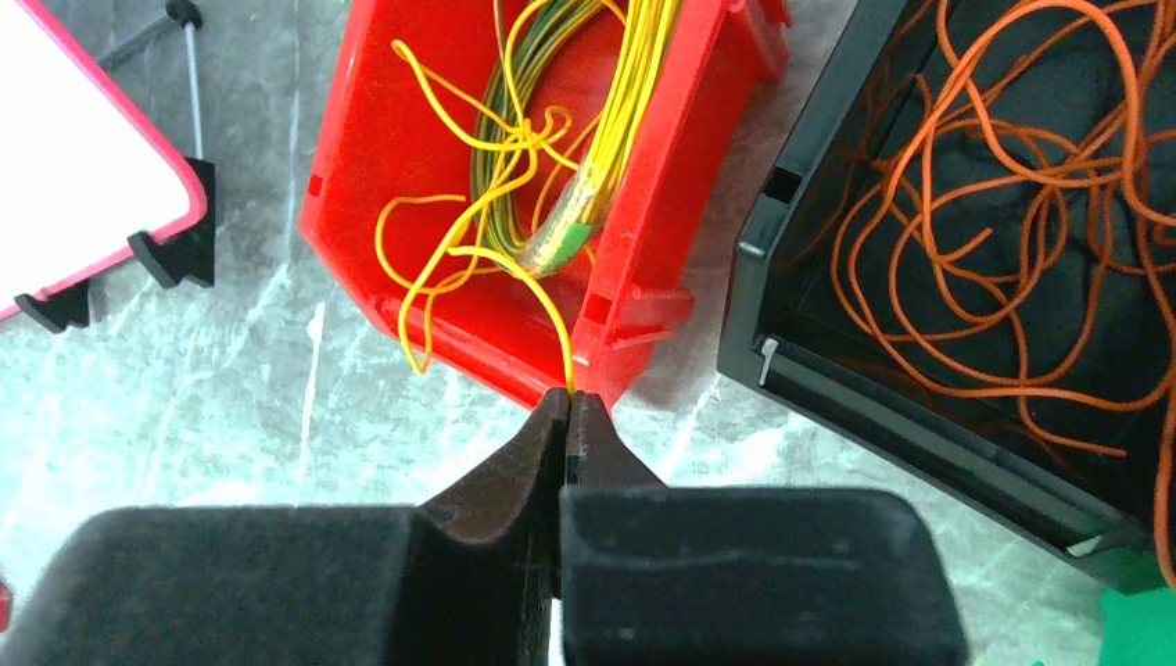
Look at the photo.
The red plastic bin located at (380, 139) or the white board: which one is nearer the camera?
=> red plastic bin
